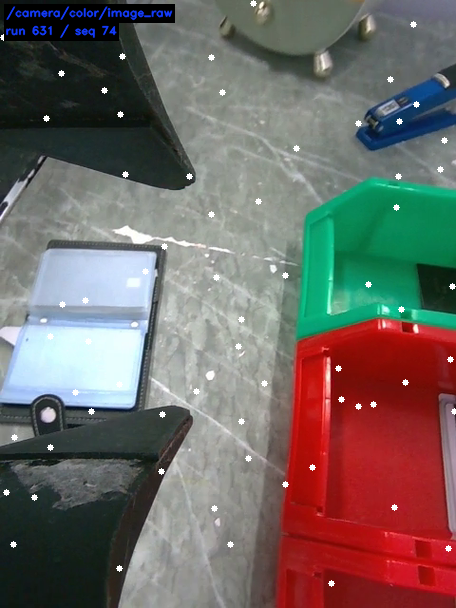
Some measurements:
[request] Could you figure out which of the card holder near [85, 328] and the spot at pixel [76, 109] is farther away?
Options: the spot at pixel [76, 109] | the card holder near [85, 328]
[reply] the card holder near [85, 328]
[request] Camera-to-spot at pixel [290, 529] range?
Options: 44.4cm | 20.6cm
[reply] 20.6cm
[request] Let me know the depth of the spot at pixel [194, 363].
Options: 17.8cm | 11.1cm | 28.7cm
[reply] 28.7cm
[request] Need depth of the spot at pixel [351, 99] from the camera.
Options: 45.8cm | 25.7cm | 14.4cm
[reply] 45.8cm
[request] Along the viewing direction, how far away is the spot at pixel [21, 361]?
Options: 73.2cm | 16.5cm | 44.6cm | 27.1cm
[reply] 27.1cm
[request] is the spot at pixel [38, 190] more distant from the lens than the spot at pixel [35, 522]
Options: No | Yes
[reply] Yes
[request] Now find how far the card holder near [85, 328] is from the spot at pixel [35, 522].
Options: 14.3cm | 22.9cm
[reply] 22.9cm
